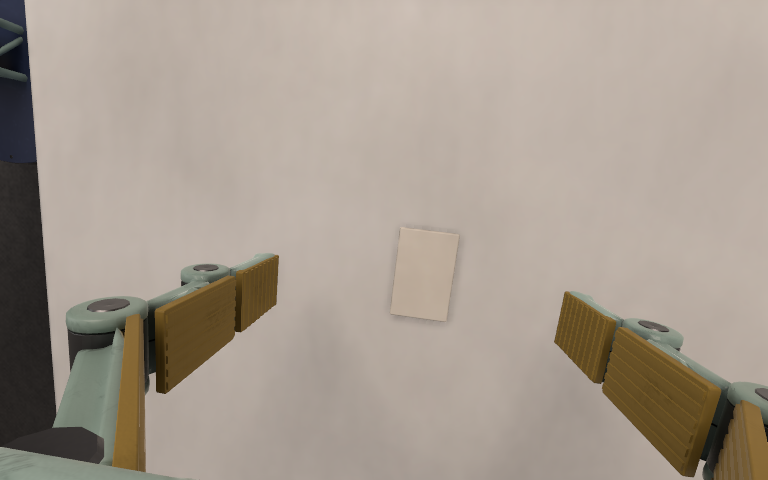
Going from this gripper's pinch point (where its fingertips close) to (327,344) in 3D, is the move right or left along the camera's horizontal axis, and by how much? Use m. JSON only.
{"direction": "left", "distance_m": 0.065}

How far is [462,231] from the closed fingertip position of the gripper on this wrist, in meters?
0.075

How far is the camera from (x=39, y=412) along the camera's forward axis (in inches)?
48.31

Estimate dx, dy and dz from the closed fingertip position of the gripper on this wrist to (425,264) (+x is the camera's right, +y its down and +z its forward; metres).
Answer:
(0.013, -0.017, 0.052)

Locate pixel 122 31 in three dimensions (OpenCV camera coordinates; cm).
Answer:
(-19.3, -15.4, 24.2)

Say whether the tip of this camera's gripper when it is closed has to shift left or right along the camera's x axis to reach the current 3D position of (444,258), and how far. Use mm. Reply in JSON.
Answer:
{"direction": "right", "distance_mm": 27}

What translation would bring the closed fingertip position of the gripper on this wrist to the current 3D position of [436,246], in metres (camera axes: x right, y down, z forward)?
(0.021, -0.030, 0.049)

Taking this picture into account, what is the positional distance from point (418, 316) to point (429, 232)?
0.218ft

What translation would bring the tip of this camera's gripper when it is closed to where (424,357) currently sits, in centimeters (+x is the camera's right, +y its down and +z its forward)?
(1.4, 5.9, 6.7)

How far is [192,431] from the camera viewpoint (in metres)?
0.295

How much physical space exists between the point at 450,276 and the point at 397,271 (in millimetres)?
40

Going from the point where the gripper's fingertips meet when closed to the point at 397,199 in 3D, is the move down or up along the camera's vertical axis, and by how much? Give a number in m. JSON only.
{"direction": "up", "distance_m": 0.066}

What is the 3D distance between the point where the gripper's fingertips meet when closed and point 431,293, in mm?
58

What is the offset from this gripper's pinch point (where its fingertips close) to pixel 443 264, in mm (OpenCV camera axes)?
(27, -17, 50)

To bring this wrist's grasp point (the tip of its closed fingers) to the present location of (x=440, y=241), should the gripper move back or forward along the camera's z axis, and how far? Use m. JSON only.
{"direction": "forward", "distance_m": 0.048}

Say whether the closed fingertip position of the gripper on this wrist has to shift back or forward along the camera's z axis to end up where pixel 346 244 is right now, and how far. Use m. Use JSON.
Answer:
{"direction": "forward", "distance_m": 0.057}

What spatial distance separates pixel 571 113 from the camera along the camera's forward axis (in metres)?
0.224

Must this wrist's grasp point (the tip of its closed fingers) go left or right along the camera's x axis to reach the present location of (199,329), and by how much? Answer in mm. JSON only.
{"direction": "left", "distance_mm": 92}

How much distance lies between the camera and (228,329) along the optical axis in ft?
0.499
